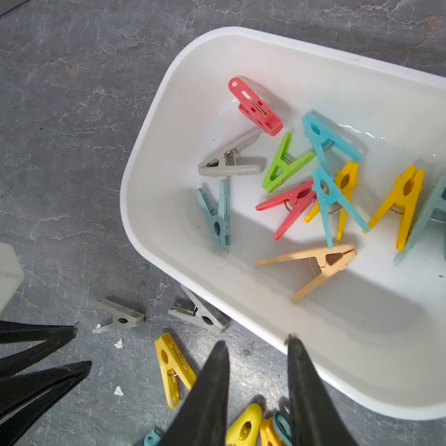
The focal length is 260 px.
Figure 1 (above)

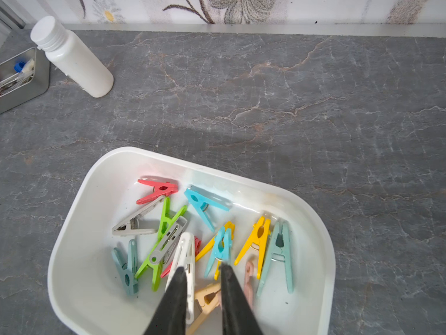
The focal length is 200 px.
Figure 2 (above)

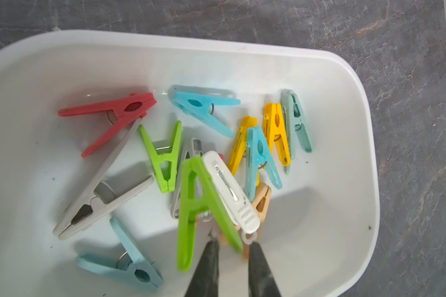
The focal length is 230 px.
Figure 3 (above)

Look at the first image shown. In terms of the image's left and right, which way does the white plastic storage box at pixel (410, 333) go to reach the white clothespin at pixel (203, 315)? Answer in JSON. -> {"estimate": "left"}
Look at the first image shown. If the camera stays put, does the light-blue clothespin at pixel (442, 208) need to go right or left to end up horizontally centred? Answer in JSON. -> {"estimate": "left"}
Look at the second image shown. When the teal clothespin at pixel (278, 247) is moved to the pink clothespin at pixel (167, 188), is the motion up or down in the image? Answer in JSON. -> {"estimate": "up"}
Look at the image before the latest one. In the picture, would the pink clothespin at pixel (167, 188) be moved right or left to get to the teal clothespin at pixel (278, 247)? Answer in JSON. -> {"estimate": "right"}
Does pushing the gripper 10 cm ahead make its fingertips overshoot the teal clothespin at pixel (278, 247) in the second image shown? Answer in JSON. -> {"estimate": true}
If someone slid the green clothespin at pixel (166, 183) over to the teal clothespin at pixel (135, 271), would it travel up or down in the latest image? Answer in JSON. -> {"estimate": "down"}
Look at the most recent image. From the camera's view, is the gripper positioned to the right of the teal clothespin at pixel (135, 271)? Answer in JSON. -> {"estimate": true}
